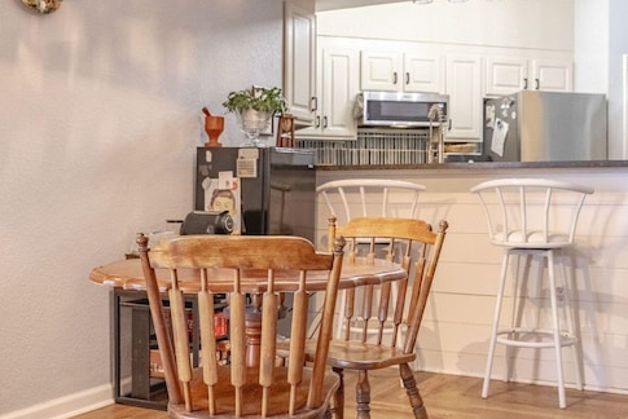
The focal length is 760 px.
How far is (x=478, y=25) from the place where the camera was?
6781 millimetres

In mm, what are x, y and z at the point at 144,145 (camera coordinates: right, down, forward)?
(-790, -299, 3562)

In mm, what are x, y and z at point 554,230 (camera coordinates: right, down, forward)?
(1171, 104, 3673)

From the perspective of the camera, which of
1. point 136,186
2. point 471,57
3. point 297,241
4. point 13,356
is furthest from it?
point 471,57

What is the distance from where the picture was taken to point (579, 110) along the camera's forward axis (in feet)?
21.9

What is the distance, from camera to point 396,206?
402 centimetres

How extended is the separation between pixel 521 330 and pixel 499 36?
13.0 ft

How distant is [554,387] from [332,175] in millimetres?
1596

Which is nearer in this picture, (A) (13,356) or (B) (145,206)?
(A) (13,356)

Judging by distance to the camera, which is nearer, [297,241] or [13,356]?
[297,241]

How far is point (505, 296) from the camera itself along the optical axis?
12.4ft

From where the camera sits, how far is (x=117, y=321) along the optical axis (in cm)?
334

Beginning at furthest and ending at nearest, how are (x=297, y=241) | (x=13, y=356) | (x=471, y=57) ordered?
(x=471, y=57), (x=13, y=356), (x=297, y=241)

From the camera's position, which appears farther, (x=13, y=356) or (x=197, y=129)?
(x=197, y=129)

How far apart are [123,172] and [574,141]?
451cm

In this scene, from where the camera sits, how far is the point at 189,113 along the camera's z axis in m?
3.88

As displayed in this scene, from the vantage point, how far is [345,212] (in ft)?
13.7

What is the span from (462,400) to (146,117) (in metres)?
1.94

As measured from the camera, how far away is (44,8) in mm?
2996

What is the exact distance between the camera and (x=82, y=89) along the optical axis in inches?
126

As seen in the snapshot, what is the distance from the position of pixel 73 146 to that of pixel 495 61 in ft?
15.1

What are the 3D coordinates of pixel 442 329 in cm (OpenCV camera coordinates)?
(67, 62, 394)

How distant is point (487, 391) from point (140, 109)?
6.74 ft
